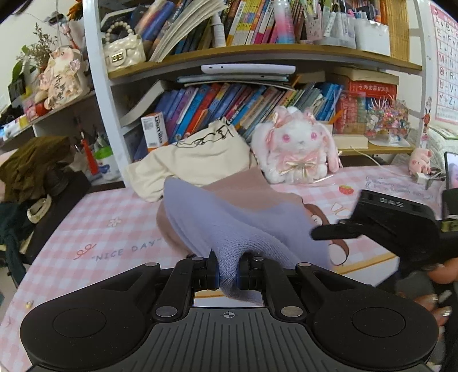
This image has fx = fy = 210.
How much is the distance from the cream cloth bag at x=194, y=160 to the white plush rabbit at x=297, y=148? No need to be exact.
They're about 25 centimetres apart.
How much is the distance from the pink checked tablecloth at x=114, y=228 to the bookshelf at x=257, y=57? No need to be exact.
They're about 55 centimetres apart.
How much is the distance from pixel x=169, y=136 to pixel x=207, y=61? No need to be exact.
They're about 24 centimetres apart.
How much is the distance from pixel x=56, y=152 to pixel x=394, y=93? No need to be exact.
They're about 111 centimetres apart.
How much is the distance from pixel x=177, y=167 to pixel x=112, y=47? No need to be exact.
They're about 38 centimetres apart.
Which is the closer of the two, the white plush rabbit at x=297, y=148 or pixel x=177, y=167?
The white plush rabbit at x=297, y=148, it seems.
